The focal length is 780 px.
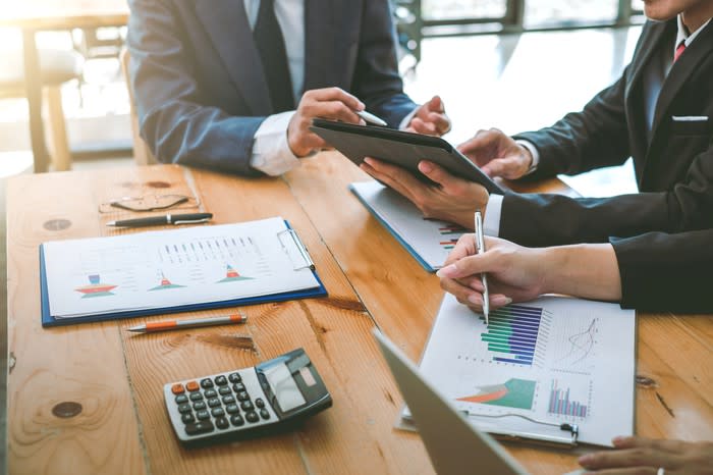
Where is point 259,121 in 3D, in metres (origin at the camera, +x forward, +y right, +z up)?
(1.56, -0.20, 0.23)

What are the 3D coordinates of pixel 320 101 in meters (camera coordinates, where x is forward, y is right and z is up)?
(1.42, -0.07, 0.25)

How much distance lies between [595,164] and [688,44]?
0.36 metres

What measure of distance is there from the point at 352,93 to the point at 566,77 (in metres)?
4.18

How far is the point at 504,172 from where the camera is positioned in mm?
1461

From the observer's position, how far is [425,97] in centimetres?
533

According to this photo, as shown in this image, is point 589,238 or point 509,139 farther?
point 509,139

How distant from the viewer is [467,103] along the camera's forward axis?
16.9ft

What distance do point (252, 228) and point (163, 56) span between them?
0.63m

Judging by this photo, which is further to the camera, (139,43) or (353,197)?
(139,43)

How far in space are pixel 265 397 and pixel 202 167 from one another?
0.88 metres

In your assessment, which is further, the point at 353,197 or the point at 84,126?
the point at 84,126

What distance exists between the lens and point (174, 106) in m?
1.66

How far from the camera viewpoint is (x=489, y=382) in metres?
0.83

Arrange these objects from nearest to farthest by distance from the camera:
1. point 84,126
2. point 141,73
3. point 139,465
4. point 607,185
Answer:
point 139,465 → point 141,73 → point 607,185 → point 84,126

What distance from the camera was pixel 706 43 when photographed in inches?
52.9

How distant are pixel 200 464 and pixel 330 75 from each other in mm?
1309

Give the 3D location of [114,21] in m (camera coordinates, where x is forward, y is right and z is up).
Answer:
(3.01, -0.94, 0.83)

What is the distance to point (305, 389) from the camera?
80 cm

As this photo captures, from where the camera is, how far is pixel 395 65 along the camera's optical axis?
6.54 feet

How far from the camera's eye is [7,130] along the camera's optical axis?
4.66 metres

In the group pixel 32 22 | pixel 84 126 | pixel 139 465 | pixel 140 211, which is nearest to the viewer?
pixel 139 465

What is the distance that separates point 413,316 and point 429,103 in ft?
2.40
